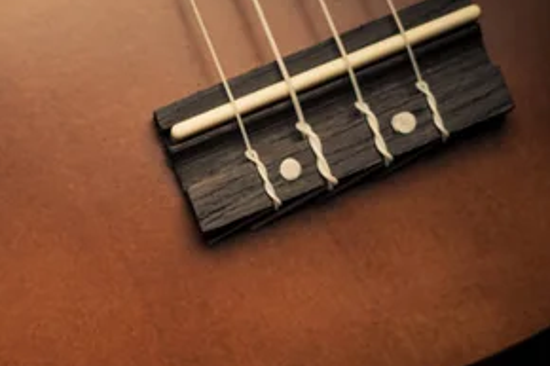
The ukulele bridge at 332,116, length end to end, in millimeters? 68
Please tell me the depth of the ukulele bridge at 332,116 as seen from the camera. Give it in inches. 12.2
